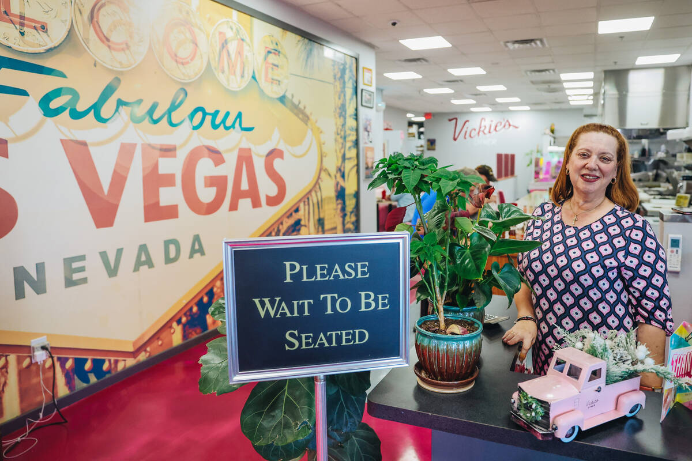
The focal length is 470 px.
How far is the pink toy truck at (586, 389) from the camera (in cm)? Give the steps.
Endpoints: (512, 395), (645, 395)
True size ~ 29.3 cm
Size in the image = 645 - 512 = 133 px
Distance = focal length * true size / size in the image = 470 * 29.3 / 133 = 103.5 cm
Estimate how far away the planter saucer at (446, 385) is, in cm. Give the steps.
Endpoints: (413, 369), (478, 374)
True size ~ 16.5 cm
Size in the image = sqrt((478 - 413)**2 + (374 - 369)**2) = 65 px
Distance = focal length * true size / size in the image = 470 * 16.5 / 65 = 119.3 cm
